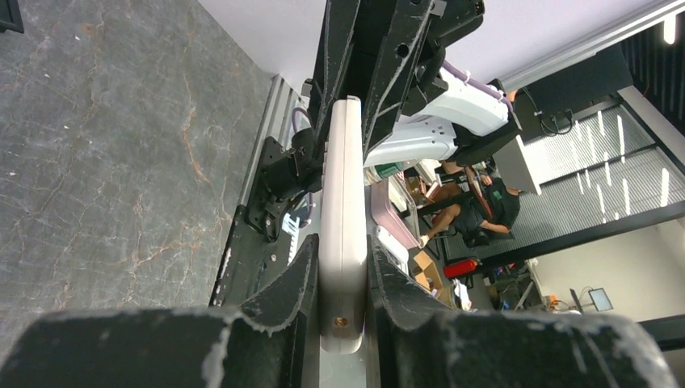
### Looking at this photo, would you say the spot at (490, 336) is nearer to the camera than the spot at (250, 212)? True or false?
True

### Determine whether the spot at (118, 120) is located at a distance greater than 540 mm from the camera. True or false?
False

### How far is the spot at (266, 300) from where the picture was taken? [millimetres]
Depth: 72 mm.

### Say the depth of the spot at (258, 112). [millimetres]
I'd say 655 mm.

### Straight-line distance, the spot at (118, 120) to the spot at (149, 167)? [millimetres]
The distance is about 62 mm.

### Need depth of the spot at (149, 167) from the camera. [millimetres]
It's about 413 mm away.

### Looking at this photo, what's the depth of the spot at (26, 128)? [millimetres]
Roughly 320 mm.

